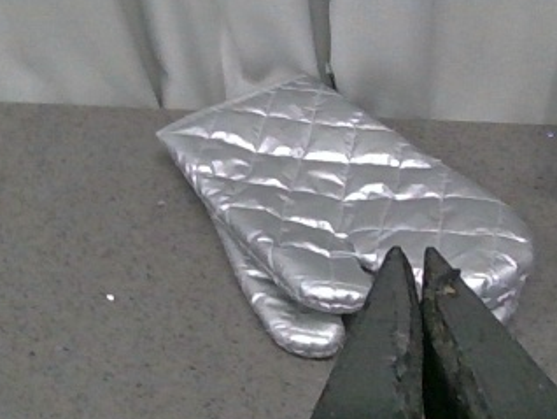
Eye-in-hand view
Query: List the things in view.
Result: Silver quilted oven mitts, speckled countertop, pale curtain, dark gripper fingers
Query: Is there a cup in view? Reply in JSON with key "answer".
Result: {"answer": "no"}
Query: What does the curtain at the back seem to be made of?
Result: Pale fabric
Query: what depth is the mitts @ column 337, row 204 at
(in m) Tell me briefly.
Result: I'd estimate 0.489 m.
